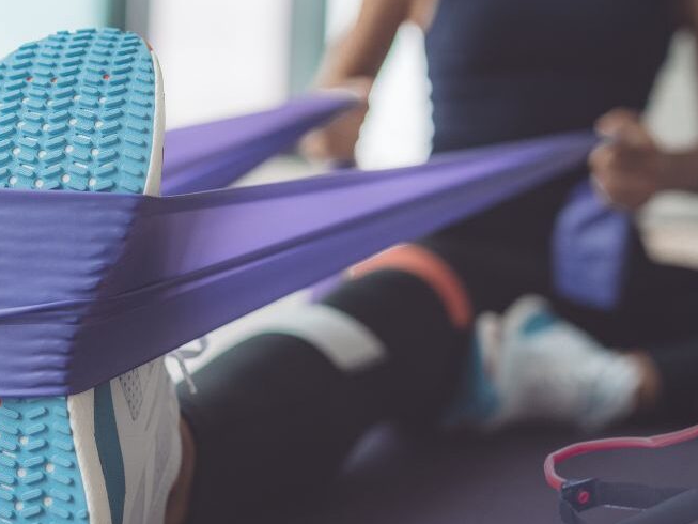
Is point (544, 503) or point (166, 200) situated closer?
point (166, 200)

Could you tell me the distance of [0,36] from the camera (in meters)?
2.89

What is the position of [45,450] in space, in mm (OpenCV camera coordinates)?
(-141, 88, 474)

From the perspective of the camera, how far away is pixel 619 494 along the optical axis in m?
0.54

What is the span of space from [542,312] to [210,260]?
1.93ft

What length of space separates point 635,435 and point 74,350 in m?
0.69

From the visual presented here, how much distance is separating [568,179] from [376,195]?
0.55 meters

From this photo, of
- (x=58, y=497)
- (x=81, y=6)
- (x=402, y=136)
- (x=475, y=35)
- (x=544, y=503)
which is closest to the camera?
(x=58, y=497)

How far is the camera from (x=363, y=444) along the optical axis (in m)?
1.00

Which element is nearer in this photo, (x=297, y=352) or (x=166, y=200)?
(x=166, y=200)

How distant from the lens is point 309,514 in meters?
0.74

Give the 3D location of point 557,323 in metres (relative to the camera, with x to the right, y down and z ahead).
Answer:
(0.22, 0.06, 1.08)

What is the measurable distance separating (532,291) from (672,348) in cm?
16

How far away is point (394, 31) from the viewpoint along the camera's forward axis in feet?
4.36

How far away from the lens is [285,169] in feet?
13.8

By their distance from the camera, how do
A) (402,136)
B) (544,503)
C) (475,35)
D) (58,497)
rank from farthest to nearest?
(402,136) → (475,35) → (544,503) → (58,497)

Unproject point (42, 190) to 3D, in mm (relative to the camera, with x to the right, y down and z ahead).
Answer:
(-143, -33, 478)

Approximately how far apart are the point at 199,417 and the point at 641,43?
0.79 m

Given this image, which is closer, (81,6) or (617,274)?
(617,274)

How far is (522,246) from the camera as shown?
115 centimetres

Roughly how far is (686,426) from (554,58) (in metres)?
0.45

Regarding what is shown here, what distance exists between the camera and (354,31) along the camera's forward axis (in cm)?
132

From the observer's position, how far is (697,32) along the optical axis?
127 cm
